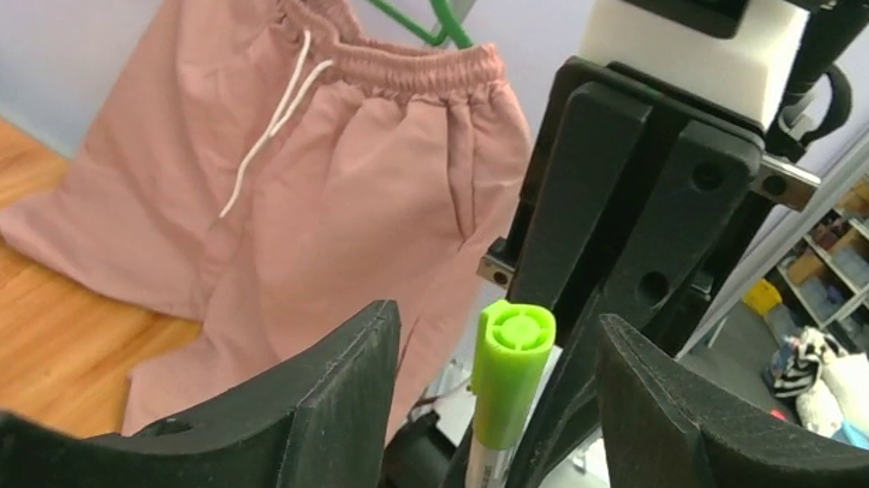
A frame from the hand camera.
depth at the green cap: 10.4 centimetres
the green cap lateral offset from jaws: 0.5 centimetres to the right
